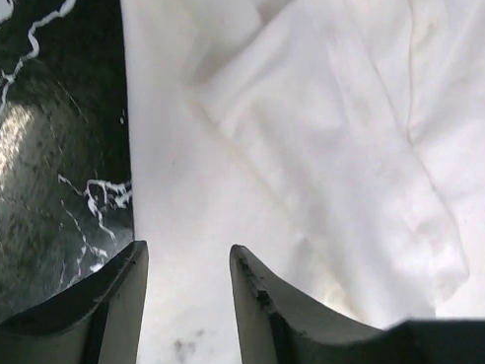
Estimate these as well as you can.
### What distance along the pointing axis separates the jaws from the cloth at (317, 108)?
7.8 centimetres

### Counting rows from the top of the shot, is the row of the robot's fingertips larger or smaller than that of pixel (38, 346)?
smaller

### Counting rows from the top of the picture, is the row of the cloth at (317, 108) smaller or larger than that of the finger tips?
smaller

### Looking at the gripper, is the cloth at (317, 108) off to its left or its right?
right

